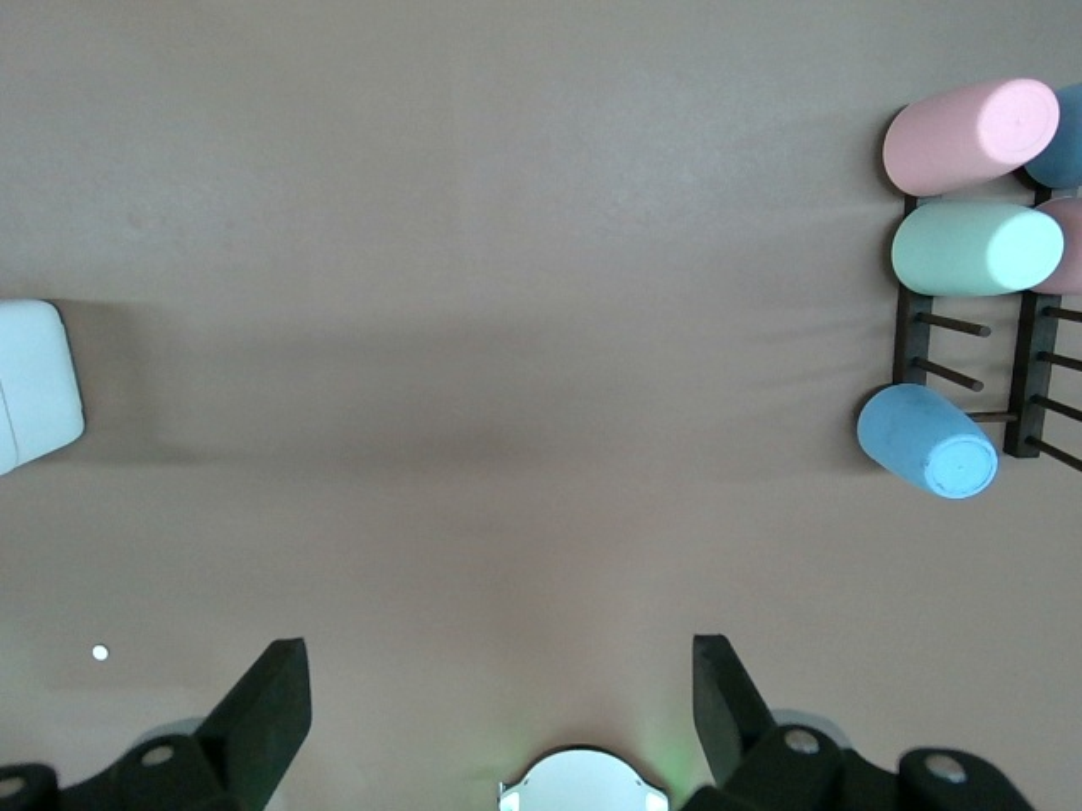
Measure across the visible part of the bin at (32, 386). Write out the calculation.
Physical span ≈ 14.1 cm
Edge pixels: (43, 301), (43, 455)
Span in the image = 455 - 301 = 154 px
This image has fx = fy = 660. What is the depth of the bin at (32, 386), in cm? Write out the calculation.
Depth = focal length · physical span / span in the image = 660 · 14.1 / 154 = 60.4 cm
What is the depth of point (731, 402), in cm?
61.1
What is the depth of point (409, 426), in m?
0.638
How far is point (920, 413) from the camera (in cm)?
52.5
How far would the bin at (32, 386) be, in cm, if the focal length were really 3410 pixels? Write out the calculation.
Depth = focal length · physical span / span in the image = 3410 · 14.1 / 154 = 312.2 cm
